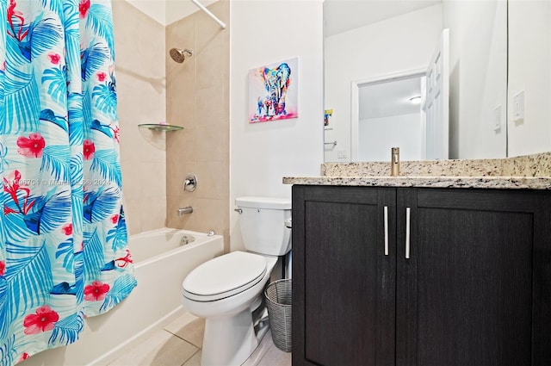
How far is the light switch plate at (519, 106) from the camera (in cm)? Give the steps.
Endpoints: (518, 92), (518, 122)
Physical span ≈ 11.5 cm
Span in the image = 122 − 92 = 30 px
Focal length ≈ 230 px
Distance from the camera = focal length × physical span ÷ span in the image = 230 × 11.5 ÷ 30 = 88.2 cm
